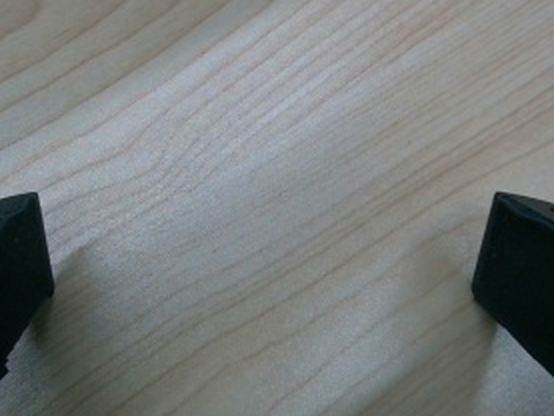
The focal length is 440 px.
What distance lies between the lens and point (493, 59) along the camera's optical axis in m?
0.134

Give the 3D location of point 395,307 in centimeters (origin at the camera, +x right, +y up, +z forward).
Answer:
(2.6, -2.3, 10.1)

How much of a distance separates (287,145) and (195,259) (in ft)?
0.127

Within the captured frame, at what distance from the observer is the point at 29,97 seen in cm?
11.2

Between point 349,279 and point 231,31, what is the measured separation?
0.260 ft

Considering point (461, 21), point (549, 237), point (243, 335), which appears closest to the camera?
point (549, 237)

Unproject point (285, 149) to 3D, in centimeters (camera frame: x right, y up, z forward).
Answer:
(0.2, 1.5, 11.4)

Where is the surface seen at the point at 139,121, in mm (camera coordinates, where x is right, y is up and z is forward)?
(-37, 23, 113)

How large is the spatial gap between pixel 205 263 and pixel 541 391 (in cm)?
7.8

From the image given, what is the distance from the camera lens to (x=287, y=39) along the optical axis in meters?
0.129

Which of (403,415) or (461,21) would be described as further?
(461,21)

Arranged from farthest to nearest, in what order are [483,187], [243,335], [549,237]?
[483,187] > [243,335] > [549,237]

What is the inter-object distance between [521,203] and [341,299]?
0.041m

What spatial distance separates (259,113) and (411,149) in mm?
41

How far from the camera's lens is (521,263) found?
79 millimetres

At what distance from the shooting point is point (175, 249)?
0.101 metres

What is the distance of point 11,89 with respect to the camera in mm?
112

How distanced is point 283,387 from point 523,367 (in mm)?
53

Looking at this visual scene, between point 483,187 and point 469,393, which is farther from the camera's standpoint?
point 483,187

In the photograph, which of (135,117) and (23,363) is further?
(135,117)

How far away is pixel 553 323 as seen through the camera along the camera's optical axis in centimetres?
7.4

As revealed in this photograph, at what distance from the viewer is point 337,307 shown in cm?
10.0

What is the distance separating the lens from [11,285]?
6.8 centimetres
